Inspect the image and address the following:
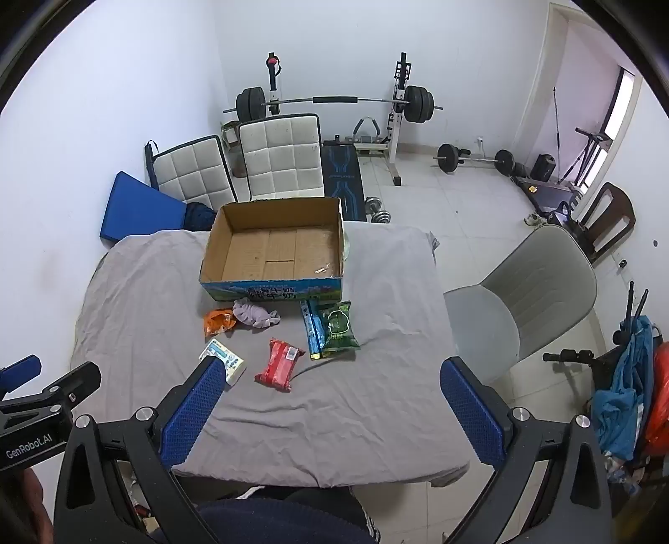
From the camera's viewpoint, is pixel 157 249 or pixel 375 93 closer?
pixel 157 249

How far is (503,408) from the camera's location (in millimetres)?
73

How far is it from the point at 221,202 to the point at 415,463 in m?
1.367

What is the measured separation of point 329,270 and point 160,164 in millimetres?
1045

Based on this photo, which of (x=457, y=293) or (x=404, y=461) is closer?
(x=404, y=461)

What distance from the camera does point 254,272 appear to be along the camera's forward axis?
26.21 inches

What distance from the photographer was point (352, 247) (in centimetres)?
70.9

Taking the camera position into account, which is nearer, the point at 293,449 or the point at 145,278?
the point at 293,449

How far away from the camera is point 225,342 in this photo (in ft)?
1.867

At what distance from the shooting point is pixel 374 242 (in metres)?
0.720

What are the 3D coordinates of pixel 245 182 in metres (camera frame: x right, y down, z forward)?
(-0.787, -0.897, 2.061)

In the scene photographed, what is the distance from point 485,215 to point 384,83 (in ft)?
4.741

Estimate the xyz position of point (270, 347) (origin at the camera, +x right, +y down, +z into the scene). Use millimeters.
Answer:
(-145, 146, 564)

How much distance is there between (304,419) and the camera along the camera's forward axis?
1.570 ft

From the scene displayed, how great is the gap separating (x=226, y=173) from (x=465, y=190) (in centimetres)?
199.1

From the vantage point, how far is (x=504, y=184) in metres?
2.151

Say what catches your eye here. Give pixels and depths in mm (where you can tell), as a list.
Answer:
- crumpled lilac cloth (254, 314): 573 mm
- green packet (338, 325): 558 mm
- grey-covered table (376, 376): 530 mm
- empty cardboard box (275, 255): 697 mm
- white-blue packet (228, 360)
- blue packet (311, 329): 588 mm

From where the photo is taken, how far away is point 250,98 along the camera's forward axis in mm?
1455
